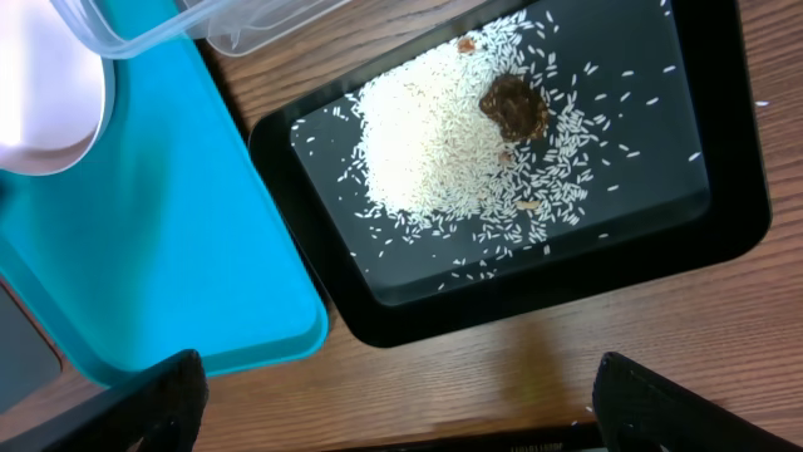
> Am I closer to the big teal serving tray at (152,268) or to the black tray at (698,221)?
the black tray
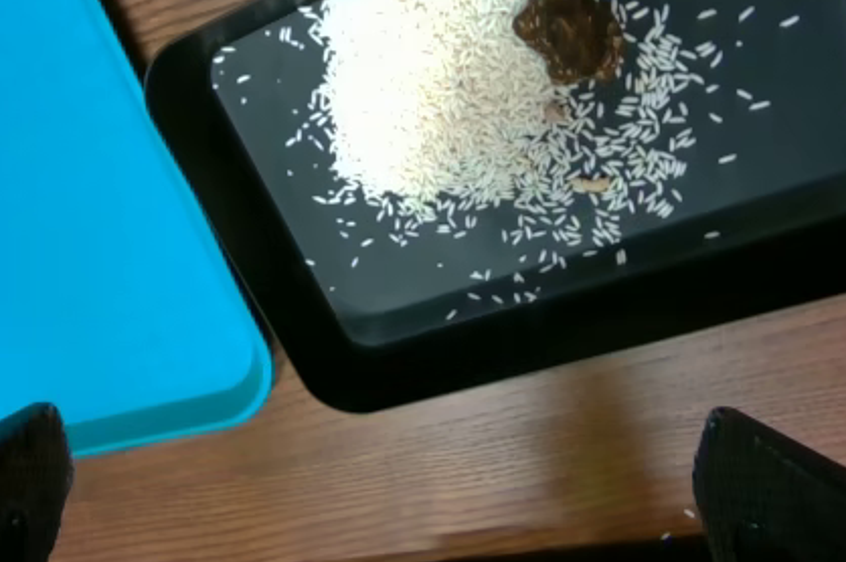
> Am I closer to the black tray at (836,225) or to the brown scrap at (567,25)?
the brown scrap
